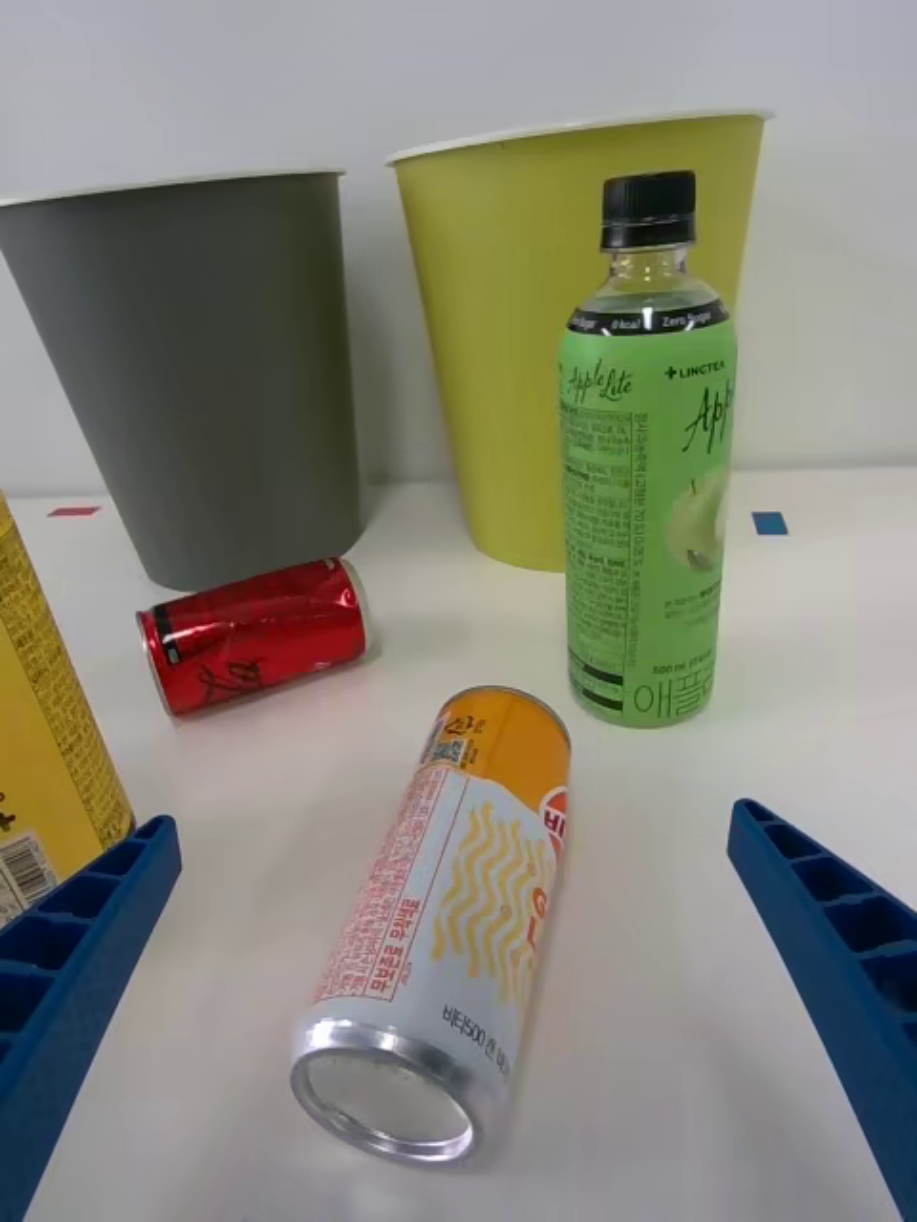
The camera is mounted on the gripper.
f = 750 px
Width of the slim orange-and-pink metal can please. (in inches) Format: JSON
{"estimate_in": 2.0}
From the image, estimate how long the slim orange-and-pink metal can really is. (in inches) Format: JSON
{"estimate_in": 5.5}
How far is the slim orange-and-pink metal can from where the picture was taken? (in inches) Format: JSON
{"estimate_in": 7.4}
